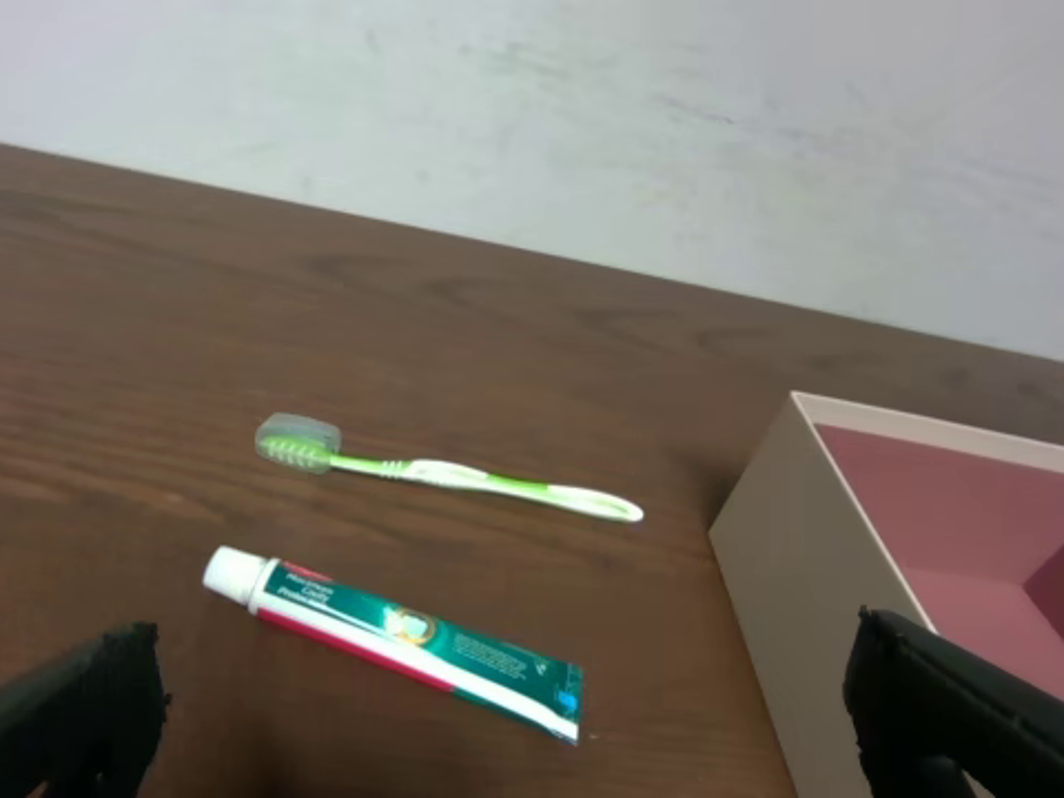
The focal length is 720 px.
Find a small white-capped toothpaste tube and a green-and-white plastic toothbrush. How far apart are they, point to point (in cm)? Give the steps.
Small white-capped toothpaste tube: pixel (473, 666), depth ≈ 25.8 cm
Green-and-white plastic toothbrush: pixel (295, 442), depth ≈ 33.2 cm
Gap in the image plane ≈ 11.3 cm
Depth gap = 33.2 − 25.8 = 7.4 cm
Total distance = √(gap in the image plane² + depth gap²) = √(11.3² + 7.4²) = 13.5 cm
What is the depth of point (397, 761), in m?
0.237
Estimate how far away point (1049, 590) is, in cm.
37.2
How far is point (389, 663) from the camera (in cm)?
25.6
